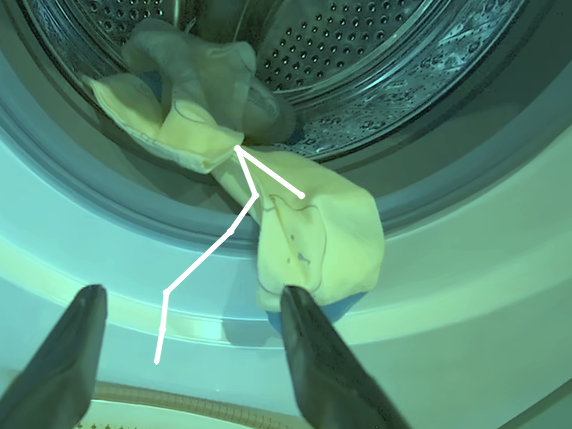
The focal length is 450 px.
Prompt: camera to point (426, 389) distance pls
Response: about 0.368 m

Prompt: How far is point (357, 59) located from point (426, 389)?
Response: about 0.382 m

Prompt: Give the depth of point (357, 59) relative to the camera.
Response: about 0.573 m

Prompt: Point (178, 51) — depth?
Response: about 0.353 m

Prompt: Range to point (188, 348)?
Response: about 0.326 m

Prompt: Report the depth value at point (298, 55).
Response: about 0.562 m

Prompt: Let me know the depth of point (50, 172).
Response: about 0.237 m

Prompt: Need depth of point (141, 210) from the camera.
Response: about 0.263 m

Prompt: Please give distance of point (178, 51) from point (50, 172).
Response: about 0.164 m

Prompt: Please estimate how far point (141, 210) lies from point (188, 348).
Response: about 0.123 m

